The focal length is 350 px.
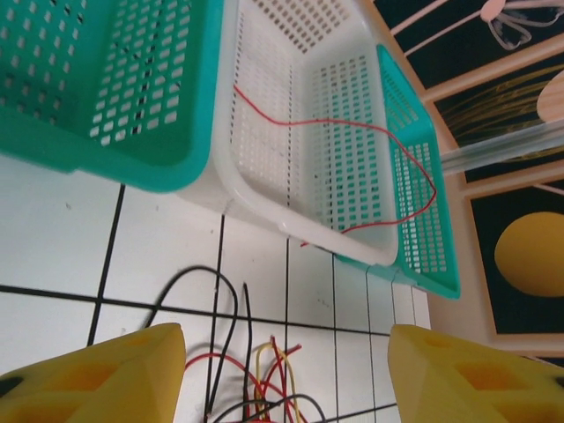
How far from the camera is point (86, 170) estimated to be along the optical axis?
0.138 m

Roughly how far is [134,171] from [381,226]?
294 millimetres

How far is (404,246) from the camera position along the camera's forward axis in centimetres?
62.3

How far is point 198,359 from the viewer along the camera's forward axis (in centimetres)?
27.4

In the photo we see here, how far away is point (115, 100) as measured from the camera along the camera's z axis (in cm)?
22.9

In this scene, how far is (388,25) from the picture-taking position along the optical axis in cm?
53.7

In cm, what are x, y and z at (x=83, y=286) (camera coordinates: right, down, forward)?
(-12.6, 4.7, 22.2)

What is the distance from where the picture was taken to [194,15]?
0.217 m

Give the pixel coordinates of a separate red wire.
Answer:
(351, 123)

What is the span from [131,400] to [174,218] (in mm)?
234

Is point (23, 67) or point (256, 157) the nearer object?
point (23, 67)

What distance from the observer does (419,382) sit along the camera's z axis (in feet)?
0.245

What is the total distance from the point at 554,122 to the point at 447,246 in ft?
1.369

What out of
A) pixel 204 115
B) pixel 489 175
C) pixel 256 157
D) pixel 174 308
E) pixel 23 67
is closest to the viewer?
pixel 204 115

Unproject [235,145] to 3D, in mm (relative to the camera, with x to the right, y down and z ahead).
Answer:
(-47, -71, 364)

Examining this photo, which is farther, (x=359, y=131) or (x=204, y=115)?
(x=359, y=131)

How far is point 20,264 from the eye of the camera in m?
0.198

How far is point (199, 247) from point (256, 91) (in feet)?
0.691
